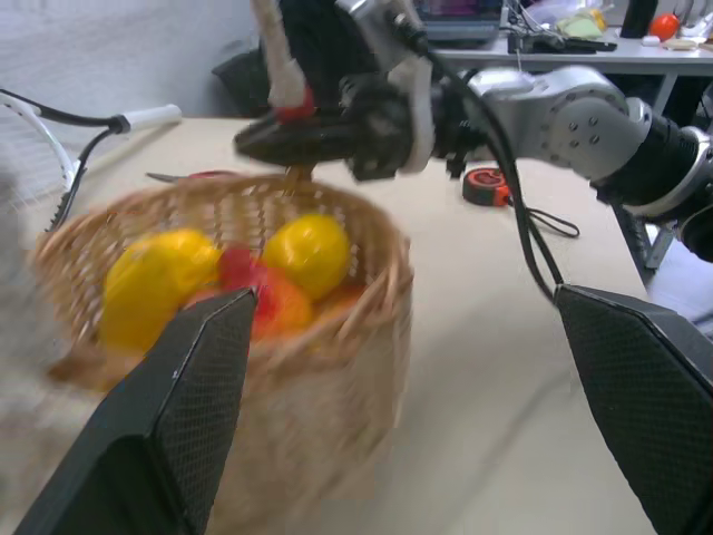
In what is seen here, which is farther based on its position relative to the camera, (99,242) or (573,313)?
(99,242)

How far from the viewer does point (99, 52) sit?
74.0cm

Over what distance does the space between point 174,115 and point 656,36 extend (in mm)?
1190

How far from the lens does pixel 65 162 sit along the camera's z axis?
65.8 centimetres

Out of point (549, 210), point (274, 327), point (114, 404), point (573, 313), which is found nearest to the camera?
point (114, 404)

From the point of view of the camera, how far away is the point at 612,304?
81 mm

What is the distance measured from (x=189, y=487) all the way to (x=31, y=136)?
0.732 meters

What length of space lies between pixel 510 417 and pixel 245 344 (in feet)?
0.847

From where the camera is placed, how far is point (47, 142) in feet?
2.084

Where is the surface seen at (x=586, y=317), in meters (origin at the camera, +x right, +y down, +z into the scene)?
(0.048, 0.010, 0.090)

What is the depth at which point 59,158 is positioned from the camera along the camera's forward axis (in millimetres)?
650

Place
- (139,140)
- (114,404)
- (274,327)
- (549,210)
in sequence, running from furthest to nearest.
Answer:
(139,140), (549,210), (274,327), (114,404)

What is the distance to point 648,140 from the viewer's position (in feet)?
0.941

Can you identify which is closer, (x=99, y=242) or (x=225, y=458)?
(x=225, y=458)

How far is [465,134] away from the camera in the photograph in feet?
0.929

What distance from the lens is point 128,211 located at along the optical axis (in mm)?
286

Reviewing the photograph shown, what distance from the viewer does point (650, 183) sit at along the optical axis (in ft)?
0.982

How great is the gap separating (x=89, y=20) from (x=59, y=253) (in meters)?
0.679

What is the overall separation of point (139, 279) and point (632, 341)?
23.4cm

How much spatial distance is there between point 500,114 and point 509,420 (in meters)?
0.203

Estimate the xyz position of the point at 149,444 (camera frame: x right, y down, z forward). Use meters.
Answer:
(-0.026, 0.023, 0.057)

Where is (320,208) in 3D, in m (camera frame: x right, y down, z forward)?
(-0.023, -0.041, 0.302)

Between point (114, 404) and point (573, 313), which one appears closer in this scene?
point (114, 404)
